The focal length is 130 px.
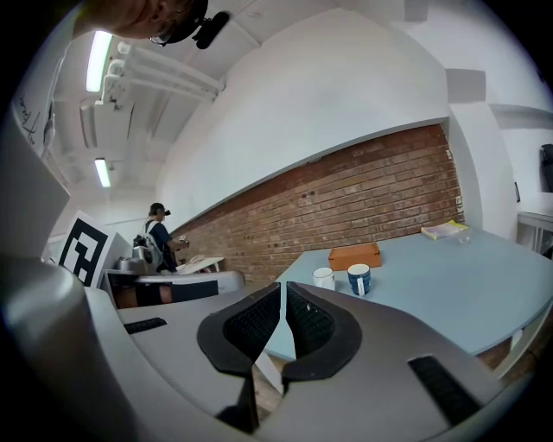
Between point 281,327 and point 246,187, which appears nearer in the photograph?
point 281,327

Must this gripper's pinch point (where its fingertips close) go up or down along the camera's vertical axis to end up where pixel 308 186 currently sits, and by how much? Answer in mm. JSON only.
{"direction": "up", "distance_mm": 300}

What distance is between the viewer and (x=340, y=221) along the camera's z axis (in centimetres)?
86.9

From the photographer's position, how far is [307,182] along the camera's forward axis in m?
0.95

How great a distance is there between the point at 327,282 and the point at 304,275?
0.807 ft

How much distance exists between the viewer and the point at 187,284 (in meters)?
0.10

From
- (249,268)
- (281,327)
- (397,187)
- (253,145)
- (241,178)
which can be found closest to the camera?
(281,327)

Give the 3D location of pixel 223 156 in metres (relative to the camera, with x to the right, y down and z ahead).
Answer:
(-0.580, -0.649, 1.209)

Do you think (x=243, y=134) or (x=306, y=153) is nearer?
(x=306, y=153)

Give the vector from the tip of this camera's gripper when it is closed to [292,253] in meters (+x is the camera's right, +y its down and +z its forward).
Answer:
(0.119, 0.243, 1.007)

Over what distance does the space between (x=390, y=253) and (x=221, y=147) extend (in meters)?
1.65

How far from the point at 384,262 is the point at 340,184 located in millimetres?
563

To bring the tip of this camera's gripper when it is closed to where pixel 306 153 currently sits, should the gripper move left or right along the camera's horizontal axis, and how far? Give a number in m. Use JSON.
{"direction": "right", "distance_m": 0.181}

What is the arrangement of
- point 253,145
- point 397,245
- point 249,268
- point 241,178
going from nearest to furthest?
point 397,245 → point 253,145 → point 241,178 → point 249,268

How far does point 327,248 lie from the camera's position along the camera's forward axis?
3.115 feet

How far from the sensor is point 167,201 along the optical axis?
252.6 centimetres

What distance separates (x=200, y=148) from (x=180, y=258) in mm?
2973

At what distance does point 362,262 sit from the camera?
0.52 meters

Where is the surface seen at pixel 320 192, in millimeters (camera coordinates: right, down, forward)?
(295, -200, 916)

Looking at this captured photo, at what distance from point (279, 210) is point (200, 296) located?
3.392ft

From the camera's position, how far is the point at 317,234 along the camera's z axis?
0.97 metres

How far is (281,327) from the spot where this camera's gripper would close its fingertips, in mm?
369

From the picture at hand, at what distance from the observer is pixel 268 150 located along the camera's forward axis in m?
0.93

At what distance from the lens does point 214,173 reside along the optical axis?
1323 mm

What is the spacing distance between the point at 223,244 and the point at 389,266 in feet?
5.65

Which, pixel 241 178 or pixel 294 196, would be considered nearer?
pixel 294 196

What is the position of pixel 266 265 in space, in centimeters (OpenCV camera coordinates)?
(-13.4, 47.3, 129.3)
